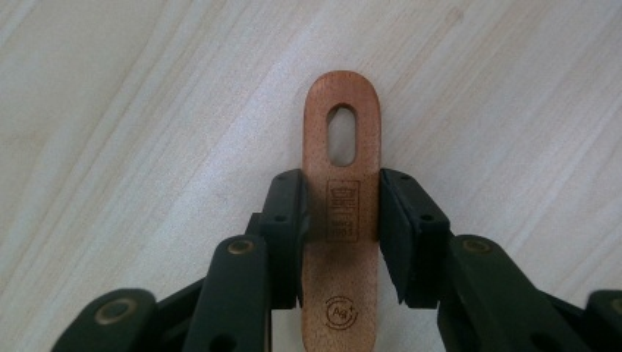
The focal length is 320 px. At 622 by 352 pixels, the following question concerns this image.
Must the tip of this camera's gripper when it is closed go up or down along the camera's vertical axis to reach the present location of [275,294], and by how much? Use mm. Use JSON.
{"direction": "down", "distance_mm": 20}

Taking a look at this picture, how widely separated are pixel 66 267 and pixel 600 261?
0.194 metres

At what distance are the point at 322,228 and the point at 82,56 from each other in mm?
100

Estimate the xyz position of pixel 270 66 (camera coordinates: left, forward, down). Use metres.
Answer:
(0.014, 0.109, -0.038)

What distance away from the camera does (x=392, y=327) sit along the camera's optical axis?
11.5 centimetres

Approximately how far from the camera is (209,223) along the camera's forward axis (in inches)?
4.45

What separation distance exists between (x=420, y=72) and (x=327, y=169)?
52 millimetres

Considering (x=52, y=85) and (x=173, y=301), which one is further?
(x=52, y=85)

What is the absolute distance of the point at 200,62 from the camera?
10.9cm

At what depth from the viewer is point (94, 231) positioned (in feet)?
0.370

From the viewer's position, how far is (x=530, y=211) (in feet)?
0.373

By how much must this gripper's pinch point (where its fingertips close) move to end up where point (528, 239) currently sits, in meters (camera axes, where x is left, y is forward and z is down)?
(-0.069, 0.001, 0.016)

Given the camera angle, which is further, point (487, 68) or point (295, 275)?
point (487, 68)

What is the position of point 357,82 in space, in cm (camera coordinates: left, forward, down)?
(-1.2, 8.6, -2.5)

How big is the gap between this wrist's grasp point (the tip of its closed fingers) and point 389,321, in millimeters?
49

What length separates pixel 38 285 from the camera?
0.115 metres

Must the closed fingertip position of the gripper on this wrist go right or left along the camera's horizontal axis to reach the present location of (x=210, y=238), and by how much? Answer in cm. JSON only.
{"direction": "left", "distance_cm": 4.5}

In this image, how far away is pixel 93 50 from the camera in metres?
0.108

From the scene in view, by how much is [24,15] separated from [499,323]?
15.8 centimetres

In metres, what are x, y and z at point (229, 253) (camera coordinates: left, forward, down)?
(0.017, 0.066, 0.016)

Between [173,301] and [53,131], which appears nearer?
[173,301]

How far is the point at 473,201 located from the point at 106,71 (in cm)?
13.6

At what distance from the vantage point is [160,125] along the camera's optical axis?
110 mm

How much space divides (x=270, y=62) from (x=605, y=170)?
12.4 cm

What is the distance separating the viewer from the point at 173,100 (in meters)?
0.110
